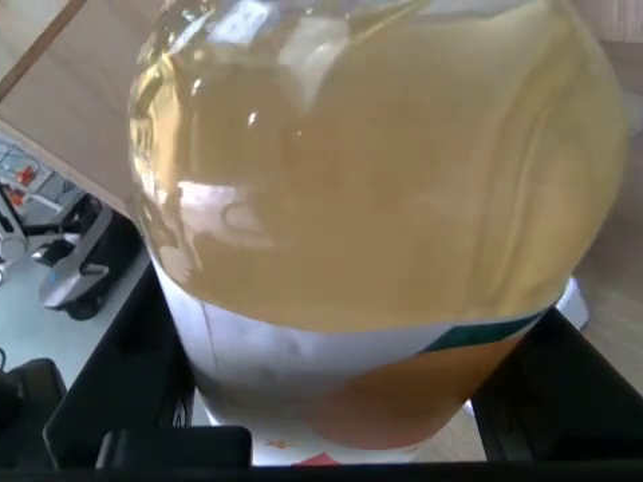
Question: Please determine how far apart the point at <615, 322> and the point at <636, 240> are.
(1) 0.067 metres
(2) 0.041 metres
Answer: (1) 0.067 metres

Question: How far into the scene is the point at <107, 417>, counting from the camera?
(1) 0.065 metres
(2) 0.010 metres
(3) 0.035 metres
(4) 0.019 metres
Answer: (1) 0.065 metres

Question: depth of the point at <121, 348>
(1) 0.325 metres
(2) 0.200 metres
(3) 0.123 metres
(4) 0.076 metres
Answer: (4) 0.076 metres

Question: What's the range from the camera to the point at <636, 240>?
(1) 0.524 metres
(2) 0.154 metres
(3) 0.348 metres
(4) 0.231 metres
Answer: (3) 0.348 metres

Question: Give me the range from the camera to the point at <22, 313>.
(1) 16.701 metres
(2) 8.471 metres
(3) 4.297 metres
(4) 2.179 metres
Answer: (4) 2.179 metres

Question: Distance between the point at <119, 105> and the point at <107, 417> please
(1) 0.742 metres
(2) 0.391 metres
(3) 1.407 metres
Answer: (1) 0.742 metres

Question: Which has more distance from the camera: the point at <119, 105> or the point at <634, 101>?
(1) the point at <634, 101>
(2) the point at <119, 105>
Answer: (2) the point at <119, 105>

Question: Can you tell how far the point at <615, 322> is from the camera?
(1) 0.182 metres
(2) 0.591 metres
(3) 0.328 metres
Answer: (3) 0.328 metres

